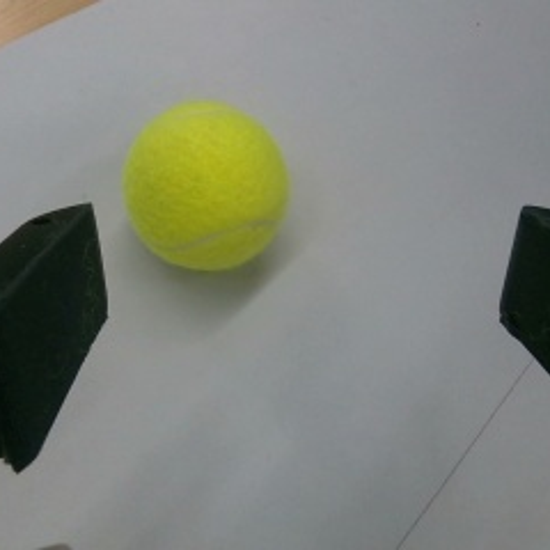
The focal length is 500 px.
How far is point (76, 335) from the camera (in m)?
0.090
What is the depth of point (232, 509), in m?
0.184
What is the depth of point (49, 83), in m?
0.253
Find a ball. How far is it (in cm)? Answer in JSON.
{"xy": [207, 184], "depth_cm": 17.2}
